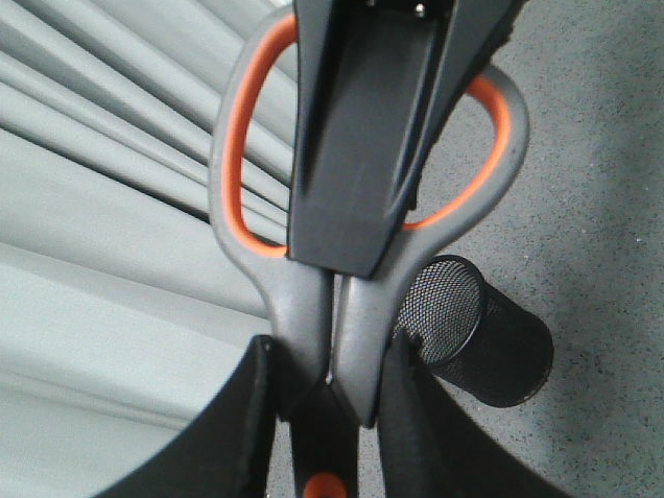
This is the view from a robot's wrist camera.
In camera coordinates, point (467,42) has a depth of 10 centimetres.
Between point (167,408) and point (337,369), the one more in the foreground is point (337,369).
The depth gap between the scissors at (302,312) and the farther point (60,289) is 37 centimetres.
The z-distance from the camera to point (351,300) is 11 centimetres.
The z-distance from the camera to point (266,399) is 9 centimetres.
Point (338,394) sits 11 centimetres from the camera.
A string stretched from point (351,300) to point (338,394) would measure 2 centimetres.
